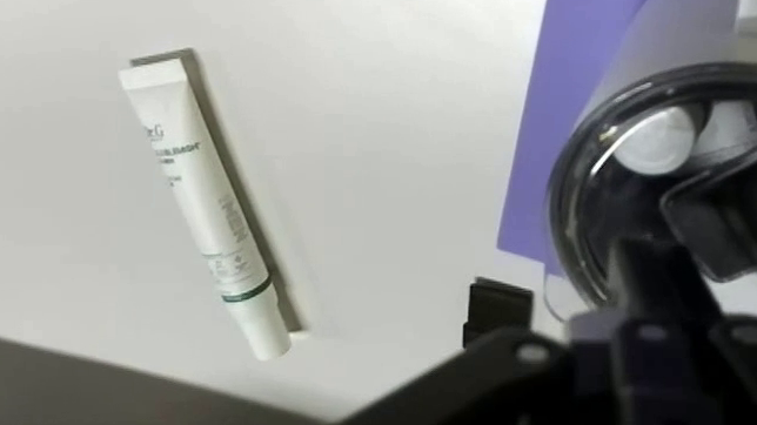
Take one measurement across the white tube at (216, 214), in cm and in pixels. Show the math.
True span ≈ 14.2 cm
Endpoints: (147, 64), (280, 353)
Apparent span = √((280 − 147)² + (353 − 64)²) = 318 px
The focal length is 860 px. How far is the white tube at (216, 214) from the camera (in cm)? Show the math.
Distance = focal length × true span / apparent span = 860 × 14.2 / 318 = 38.4 cm
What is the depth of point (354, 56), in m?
0.32
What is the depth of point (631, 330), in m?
0.13
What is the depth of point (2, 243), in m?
0.45
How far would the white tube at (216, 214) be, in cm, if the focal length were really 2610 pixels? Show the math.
Distance = focal length × true span / apparent span = 2610 × 14.2 / 318 = 116.5 cm
